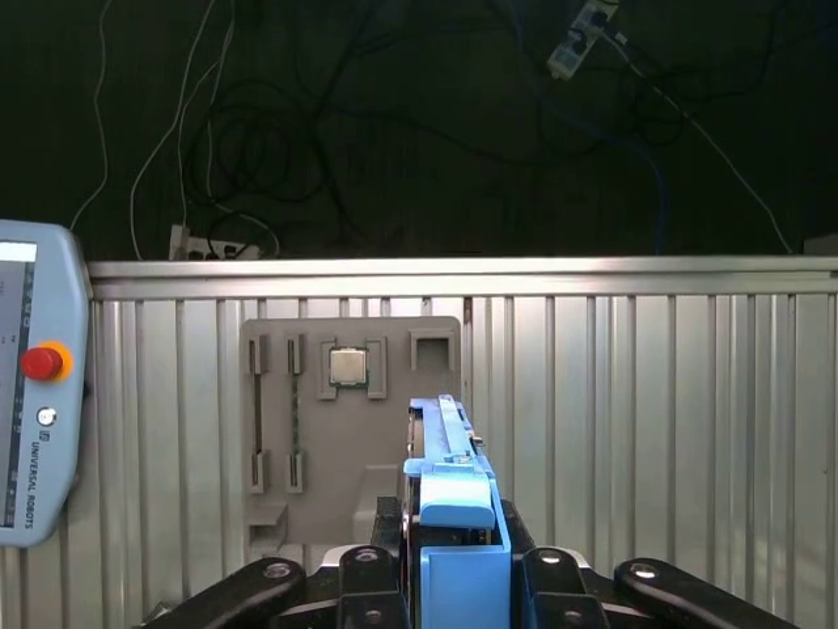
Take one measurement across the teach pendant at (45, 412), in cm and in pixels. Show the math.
True size ≈ 28.8 cm
Opposite edges: (45, 224), (45, 539)
Size in pixels = 539 − 224 = 315 px
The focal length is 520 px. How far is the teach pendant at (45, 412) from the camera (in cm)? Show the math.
Distance = focal length × true size ÷ size in pixels = 520 × 28.8 ÷ 315 = 47.5 cm
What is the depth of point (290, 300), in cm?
50.3
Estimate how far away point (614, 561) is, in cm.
51.1
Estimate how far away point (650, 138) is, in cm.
134.3
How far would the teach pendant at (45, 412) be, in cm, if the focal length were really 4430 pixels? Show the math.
Distance = focal length × true size ÷ size in pixels = 4430 × 28.8 ÷ 315 = 405.0 cm
